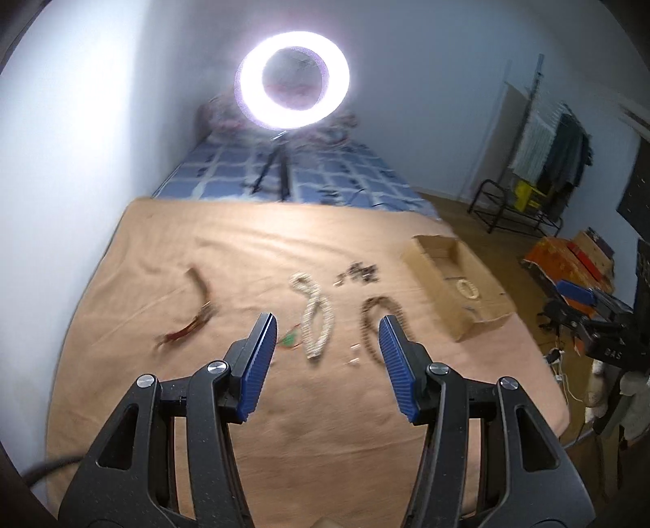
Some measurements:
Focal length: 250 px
From where the picture was taken, the spot at <243, 449> is about 217 millimetres away.
Looking through the camera, the spot at <294, 419> is about 263 millimetres away.
Of the spot at <174, 284> and the spot at <195, 366>, the more distant from the viewpoint is the spot at <174, 284>.
Between the spot at <172, 314> and the spot at <362, 119>, the more distant from the lens is the spot at <362, 119>.
From the lens, the spot at <318, 161> is about 1066 millimetres away.
